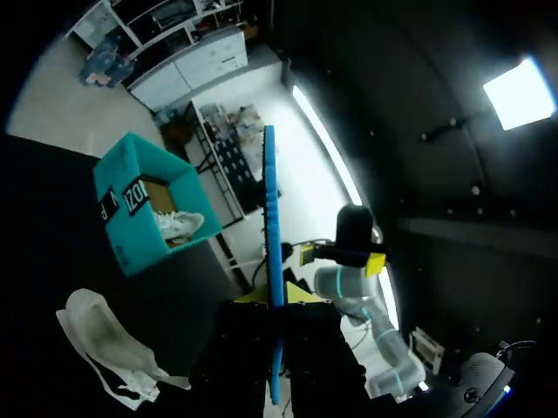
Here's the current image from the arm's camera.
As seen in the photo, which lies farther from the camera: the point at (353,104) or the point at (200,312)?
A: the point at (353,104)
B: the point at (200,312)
A
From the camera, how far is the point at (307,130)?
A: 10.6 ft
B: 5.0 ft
A
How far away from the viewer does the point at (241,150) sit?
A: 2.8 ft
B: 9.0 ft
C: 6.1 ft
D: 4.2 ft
B
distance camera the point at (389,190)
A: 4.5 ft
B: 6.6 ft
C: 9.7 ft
C
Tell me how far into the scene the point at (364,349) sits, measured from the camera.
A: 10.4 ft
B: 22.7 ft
A
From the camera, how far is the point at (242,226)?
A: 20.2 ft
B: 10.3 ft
B
